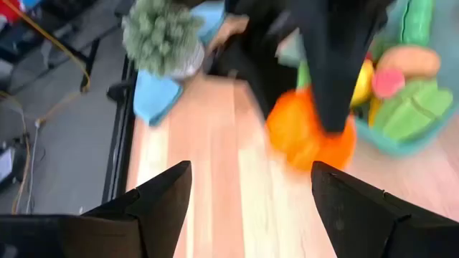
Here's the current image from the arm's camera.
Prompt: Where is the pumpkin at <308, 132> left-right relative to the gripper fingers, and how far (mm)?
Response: Right by 27 mm.

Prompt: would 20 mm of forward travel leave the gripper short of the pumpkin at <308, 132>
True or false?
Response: False.

